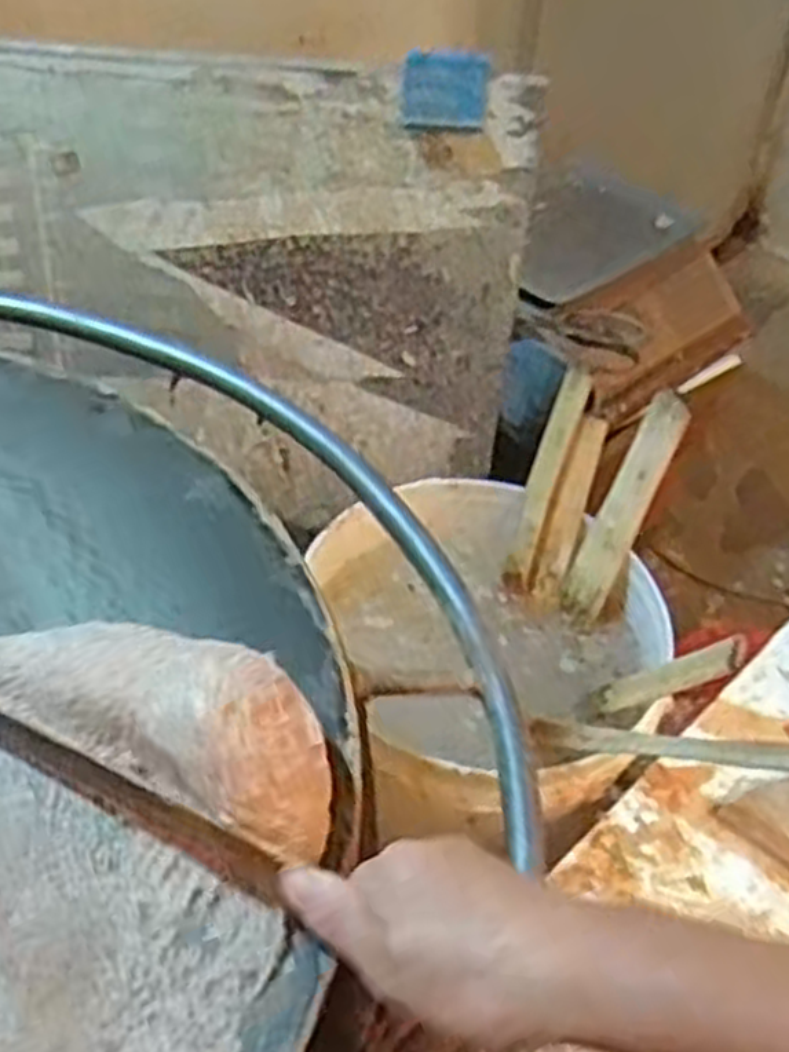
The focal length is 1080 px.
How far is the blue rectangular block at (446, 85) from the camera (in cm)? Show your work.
Edge pixels: (400, 91), (488, 91)
Actual size ~ 6.9 cm
Size in pixels = 488 - 400 = 88 px
Distance from the camera = focal length * actual size / size in pixels = 1080 * 6.9 / 88 = 84.7 cm
